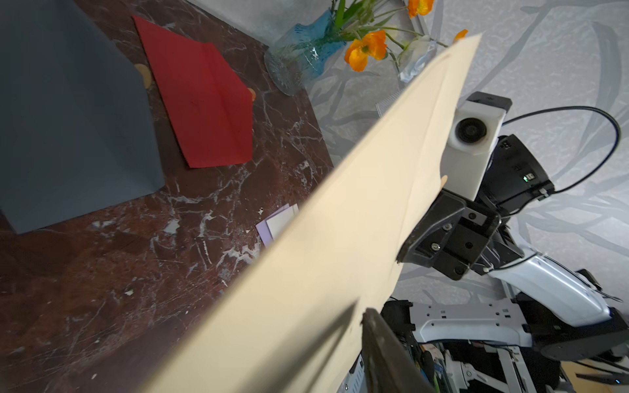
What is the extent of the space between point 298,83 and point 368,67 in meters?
0.28

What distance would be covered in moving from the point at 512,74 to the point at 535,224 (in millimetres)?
391

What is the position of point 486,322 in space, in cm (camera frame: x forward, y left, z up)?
(41.4, -32.7, -22.3)

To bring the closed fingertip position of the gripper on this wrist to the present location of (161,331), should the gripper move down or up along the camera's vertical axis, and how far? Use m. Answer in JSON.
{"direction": "down", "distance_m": 0.089}

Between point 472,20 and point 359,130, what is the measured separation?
401 millimetres

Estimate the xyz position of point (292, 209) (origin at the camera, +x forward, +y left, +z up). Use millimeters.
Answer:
(498, 46, -30)

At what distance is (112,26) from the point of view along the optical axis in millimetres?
291

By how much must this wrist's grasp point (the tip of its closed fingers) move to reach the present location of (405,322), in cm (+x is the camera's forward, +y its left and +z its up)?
(38.4, -20.2, -20.9)

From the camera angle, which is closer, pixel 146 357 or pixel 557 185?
pixel 146 357

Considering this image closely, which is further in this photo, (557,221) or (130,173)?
(557,221)

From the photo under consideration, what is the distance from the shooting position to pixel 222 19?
51.3 cm

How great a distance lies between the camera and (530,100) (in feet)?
1.90

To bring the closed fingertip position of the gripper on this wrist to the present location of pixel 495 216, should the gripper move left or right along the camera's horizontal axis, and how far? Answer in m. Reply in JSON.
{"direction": "right", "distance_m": 0.163}

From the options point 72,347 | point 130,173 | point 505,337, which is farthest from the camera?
point 505,337

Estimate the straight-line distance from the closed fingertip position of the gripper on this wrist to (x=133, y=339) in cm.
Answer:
23.7

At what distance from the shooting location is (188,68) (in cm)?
37.2

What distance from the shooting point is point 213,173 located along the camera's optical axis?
1.164 ft

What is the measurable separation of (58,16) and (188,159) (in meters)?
0.19

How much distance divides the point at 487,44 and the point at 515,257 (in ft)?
1.93

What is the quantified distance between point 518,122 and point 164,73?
0.83m

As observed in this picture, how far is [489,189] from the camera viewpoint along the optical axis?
0.811 ft

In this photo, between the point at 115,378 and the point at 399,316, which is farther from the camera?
the point at 399,316

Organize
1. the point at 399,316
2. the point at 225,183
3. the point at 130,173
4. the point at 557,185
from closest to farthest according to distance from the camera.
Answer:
the point at 130,173, the point at 225,183, the point at 399,316, the point at 557,185

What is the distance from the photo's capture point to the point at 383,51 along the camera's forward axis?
0.39 m

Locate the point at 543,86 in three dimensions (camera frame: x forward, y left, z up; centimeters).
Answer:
(56.2, -59.0, 26.0)

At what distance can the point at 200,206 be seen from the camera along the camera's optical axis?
32.1 cm

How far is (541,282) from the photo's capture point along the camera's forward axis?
31.3 centimetres
